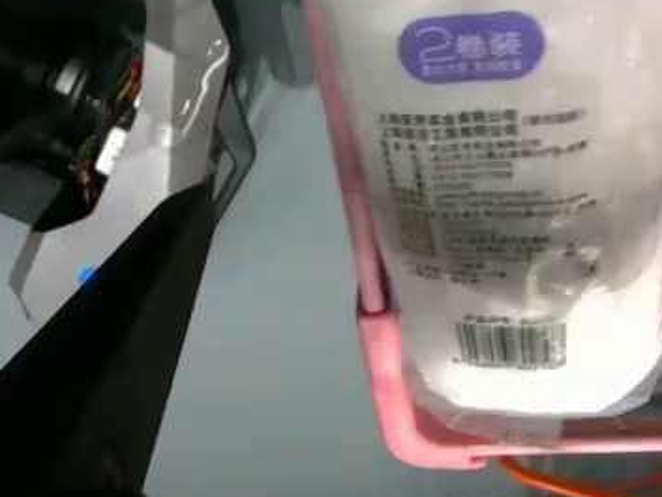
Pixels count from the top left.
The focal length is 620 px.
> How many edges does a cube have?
A cube has 12 edges.
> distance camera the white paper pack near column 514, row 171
121 millimeters
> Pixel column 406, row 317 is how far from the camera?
165 millimeters
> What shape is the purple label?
A rounded oval
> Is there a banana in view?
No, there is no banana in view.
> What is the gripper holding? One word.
Nothing
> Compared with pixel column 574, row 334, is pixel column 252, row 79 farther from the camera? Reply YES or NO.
YES
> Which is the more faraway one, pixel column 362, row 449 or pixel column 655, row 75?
pixel column 362, row 449
